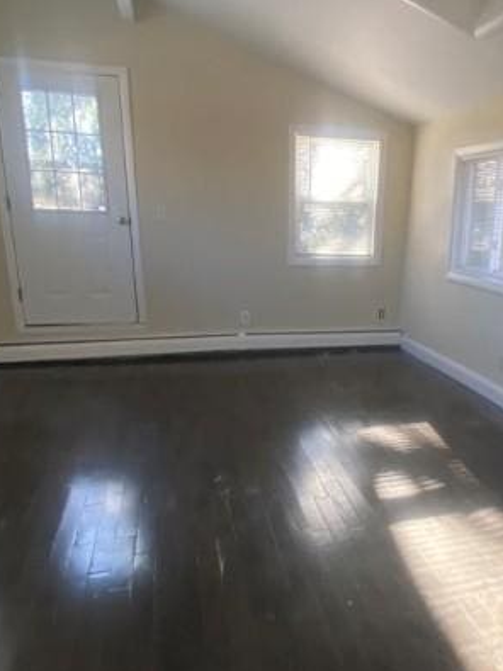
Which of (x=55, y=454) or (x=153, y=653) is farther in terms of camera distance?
(x=55, y=454)

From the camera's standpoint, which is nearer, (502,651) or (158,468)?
(502,651)

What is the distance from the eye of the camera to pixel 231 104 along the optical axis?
4.59 metres

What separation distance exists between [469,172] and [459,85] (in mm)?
678

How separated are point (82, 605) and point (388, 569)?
1100 mm

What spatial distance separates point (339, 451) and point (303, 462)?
0.25 m

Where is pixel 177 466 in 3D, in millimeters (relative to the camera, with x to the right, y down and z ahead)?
(-364, 691, 2847)

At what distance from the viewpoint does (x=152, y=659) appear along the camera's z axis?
1.64 metres

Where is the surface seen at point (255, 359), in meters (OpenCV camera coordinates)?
(0.07, 0.23, 4.79)

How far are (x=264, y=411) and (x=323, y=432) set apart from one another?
492 millimetres

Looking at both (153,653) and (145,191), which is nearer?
(153,653)

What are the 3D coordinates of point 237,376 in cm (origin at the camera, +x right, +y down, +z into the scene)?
(-8, 34, 432)

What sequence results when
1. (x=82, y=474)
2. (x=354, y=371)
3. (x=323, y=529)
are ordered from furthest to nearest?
1. (x=354, y=371)
2. (x=82, y=474)
3. (x=323, y=529)

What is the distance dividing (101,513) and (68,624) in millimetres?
651

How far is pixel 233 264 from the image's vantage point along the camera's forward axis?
16.0 ft

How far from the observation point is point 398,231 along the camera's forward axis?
5.01 m

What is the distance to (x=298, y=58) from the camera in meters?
4.29

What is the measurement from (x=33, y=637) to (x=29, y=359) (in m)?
3.21

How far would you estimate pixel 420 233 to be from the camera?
4.74 meters

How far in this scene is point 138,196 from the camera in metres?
4.62

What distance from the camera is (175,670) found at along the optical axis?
5.25ft

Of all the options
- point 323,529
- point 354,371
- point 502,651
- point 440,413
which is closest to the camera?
point 502,651

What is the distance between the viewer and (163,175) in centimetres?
462
